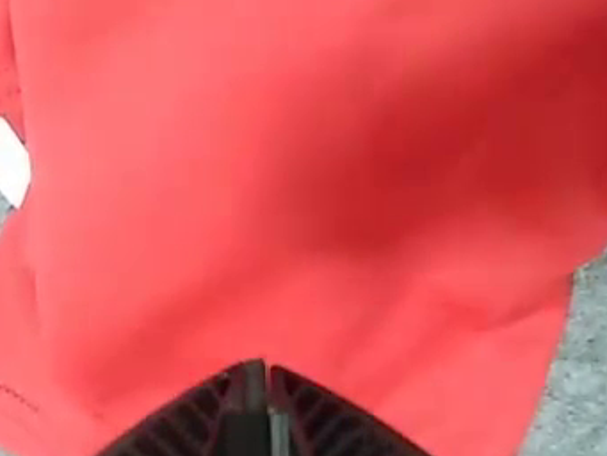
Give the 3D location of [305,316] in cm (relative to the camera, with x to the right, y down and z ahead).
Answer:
(0.0, 1.9, 16.9)

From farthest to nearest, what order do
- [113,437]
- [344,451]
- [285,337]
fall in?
[113,437] → [285,337] → [344,451]

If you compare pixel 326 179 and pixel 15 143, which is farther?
pixel 15 143

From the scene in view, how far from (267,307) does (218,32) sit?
0.203ft

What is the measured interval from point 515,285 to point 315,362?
4.8cm

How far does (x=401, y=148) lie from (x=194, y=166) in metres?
0.035

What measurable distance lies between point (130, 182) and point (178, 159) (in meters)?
0.011

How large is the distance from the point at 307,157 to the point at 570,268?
0.074 metres

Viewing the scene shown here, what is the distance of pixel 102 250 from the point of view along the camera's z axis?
0.495 ft

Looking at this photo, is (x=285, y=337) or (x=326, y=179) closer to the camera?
(x=326, y=179)

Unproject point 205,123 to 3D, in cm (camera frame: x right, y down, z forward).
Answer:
(-1.6, -1.7, 13.2)

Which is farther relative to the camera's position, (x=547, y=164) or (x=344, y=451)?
(x=547, y=164)

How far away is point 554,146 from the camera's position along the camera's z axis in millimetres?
148

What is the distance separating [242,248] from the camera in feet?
0.489

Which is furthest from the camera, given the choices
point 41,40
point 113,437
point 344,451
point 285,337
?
point 113,437

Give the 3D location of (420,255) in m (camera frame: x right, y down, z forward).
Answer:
(0.025, 0.006, 0.168)

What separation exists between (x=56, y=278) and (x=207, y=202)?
3.8 centimetres

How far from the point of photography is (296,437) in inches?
4.40

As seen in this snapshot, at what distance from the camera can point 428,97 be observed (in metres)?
0.131

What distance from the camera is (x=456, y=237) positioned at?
0.166 m

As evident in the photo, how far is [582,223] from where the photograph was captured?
0.168 m

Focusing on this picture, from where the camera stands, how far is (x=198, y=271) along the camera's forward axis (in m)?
0.152

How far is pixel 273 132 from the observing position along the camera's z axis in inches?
5.21
